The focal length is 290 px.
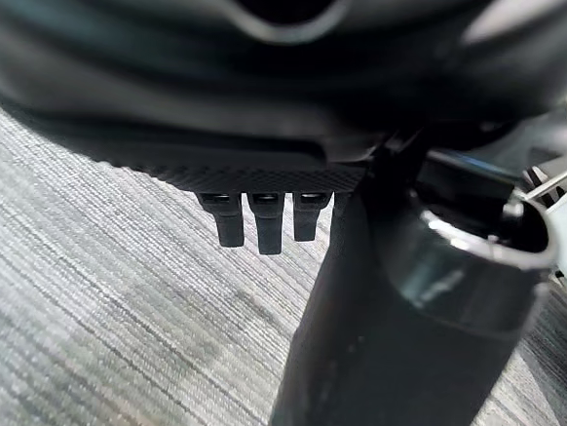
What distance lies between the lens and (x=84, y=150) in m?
0.062

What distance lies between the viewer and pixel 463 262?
0.164 feet

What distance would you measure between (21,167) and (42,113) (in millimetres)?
229

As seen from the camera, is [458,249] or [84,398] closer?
[458,249]

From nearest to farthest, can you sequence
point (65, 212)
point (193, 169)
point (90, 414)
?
point (193, 169)
point (90, 414)
point (65, 212)

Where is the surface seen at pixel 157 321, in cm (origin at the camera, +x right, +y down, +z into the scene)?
(-8.6, 7.5, 20.5)

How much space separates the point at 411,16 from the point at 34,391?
22.5 cm

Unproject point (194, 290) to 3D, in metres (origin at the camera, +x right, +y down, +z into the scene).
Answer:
(-0.068, 0.060, 0.228)

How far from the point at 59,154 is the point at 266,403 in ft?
0.819

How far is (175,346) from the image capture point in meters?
0.200

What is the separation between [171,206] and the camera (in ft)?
0.872

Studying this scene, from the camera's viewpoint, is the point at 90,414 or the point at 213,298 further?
the point at 213,298

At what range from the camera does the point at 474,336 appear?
53mm

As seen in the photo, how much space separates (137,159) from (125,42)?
2.5 centimetres

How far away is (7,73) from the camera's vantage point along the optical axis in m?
0.050

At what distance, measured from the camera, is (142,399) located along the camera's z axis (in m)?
0.176

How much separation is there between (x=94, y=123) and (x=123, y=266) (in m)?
0.190

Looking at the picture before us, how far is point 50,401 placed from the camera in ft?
0.522

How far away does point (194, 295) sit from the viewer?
226mm

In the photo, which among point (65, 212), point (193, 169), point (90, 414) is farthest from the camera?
point (65, 212)

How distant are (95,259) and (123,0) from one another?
21.4 cm

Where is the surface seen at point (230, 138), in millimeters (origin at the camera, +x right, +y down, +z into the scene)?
(-10, -14, 58)
